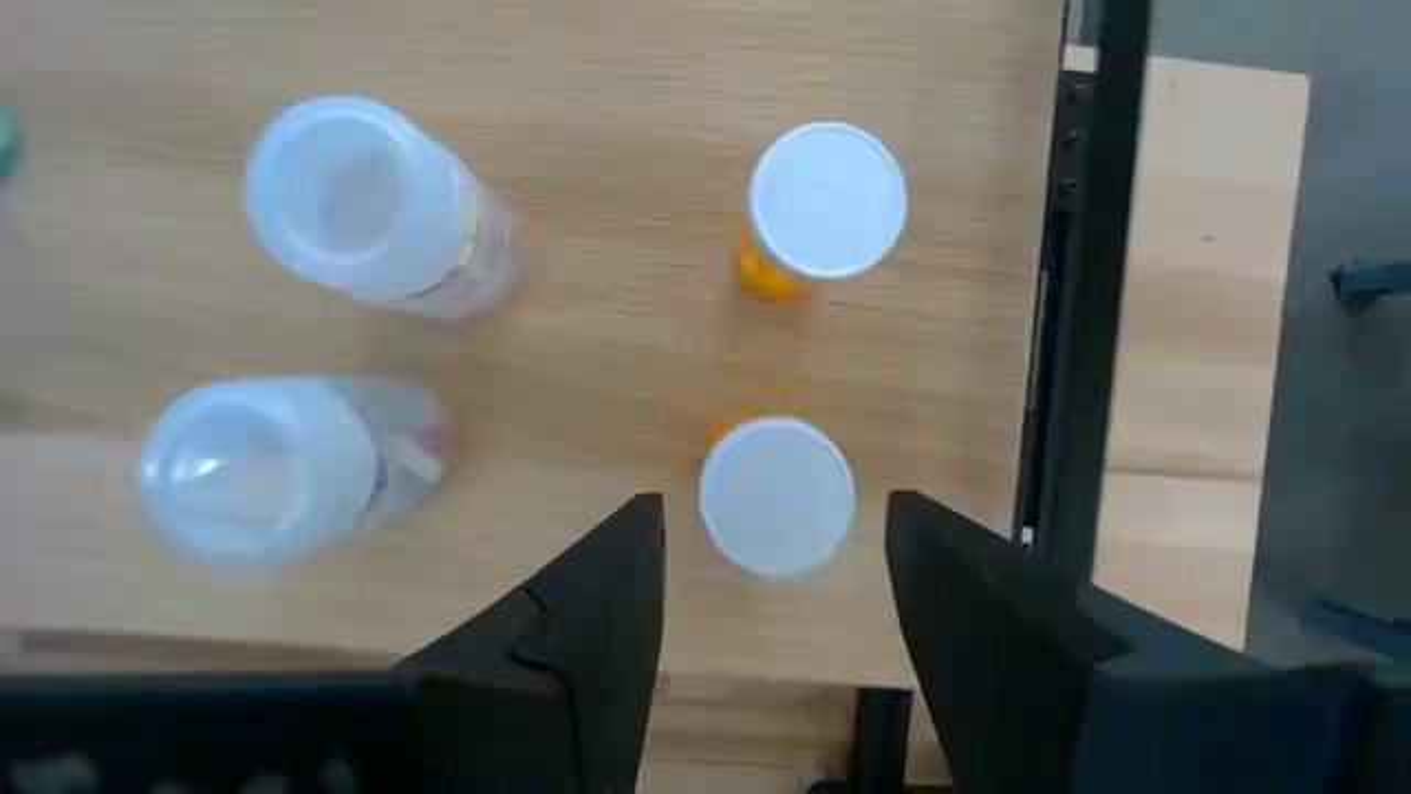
### Would a ruler show the white cap at pixel (777, 477) as wider than 0.5 inches? (yes/no)
Yes.

### Report the depth value at the white cap at pixel (777, 477). (Unit: inches) Roughly is fine. Write numbers in words.
Five inches.

